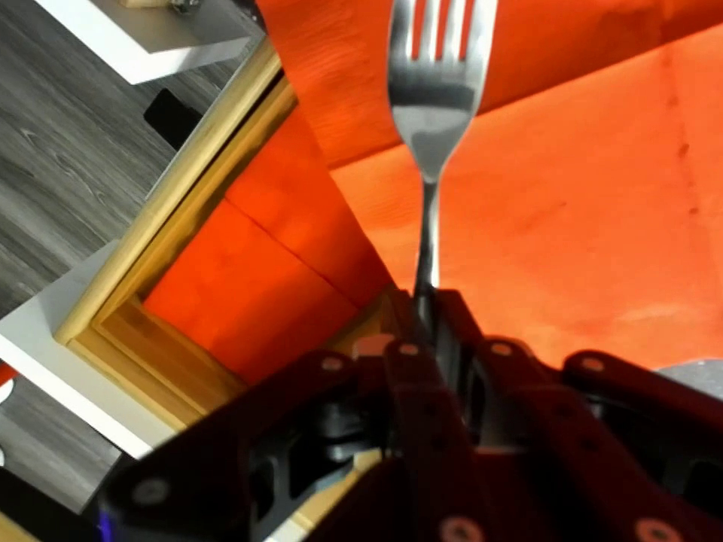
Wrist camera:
Q: Which one is less deep in the scene, the orange cloth at <593, 219> or the fork at <432, 142>? Tell me briefly.
A: The fork sits closer.
Q: Work out how far the spot at <551, 37> is from the camera's viewpoint. Tell me briefly.
A: It's 0.186 m away.
Q: what depth is the spot at <593, 77> at
Tell me briefly.
A: That's 0.190 m.
Q: what is distance of the spot at <273, 307> to the camera
Tell me briefly.
A: 0.416 m.
